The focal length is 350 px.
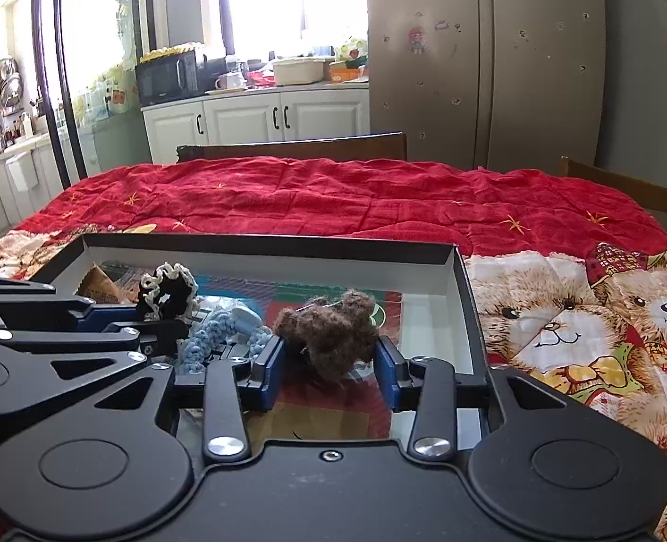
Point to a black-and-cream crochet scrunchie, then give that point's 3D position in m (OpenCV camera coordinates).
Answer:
[168, 292], at (-0.089, 0.012, 0.175)

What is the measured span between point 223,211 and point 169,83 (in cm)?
177.4

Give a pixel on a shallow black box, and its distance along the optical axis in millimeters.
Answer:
(267, 241), 241 millimeters

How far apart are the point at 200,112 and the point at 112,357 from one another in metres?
1.896

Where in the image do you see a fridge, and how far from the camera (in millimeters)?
(484, 56), 964 millimeters

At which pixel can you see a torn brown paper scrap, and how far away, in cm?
(102, 287), 19.4 cm

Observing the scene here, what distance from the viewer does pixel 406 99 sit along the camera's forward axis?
3.690ft

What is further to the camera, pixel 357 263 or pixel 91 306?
pixel 357 263

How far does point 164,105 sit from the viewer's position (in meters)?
1.665

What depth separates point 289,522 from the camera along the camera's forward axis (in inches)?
1.60

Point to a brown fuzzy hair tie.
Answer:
(328, 334)

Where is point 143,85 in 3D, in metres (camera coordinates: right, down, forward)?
(-1.129, -1.090, 1.653)

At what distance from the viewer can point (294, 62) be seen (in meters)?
1.524

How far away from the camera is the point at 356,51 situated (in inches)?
59.69

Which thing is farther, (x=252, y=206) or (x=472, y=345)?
(x=252, y=206)

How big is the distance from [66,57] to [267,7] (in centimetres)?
122.1

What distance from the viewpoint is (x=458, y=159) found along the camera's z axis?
1195 mm

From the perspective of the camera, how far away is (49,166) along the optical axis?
6.046ft

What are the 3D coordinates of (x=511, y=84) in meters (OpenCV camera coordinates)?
(0.630, -0.649, 0.992)

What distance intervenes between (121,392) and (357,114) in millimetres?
1641

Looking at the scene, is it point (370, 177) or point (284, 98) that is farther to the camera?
point (284, 98)

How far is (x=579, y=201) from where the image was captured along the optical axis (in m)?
0.349
